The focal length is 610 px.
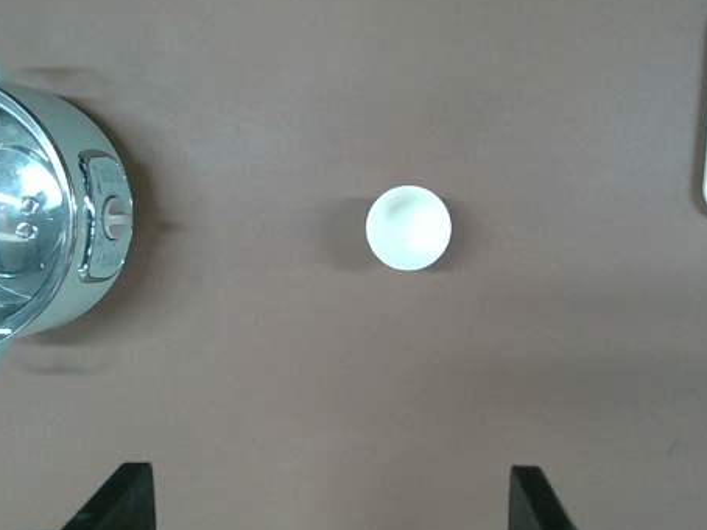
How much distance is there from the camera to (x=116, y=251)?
57.6 centimetres

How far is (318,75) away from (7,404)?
0.50 m

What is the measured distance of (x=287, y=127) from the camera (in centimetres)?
62.8

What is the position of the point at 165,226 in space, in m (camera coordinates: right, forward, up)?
(-0.199, 0.645, 0.040)

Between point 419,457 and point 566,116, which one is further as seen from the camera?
point 419,457

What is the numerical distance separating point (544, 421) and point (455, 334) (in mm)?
137

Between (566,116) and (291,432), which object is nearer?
(566,116)

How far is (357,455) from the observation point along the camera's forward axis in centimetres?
66.0

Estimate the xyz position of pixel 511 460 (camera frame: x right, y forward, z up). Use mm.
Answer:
(173, 651, -213)

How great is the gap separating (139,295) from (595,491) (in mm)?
541

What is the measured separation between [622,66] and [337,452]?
50.4cm

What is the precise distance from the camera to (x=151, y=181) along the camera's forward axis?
0.64 meters

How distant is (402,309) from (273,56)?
0.962ft

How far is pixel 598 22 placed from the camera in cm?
60.1

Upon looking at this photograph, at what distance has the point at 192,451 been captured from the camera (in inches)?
26.34

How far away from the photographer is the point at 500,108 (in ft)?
2.02

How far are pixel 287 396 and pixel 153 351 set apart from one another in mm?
154

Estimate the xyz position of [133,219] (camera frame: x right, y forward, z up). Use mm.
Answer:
(-234, 646, 49)

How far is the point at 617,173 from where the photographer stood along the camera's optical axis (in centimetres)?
61.5

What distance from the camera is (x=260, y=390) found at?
658 mm
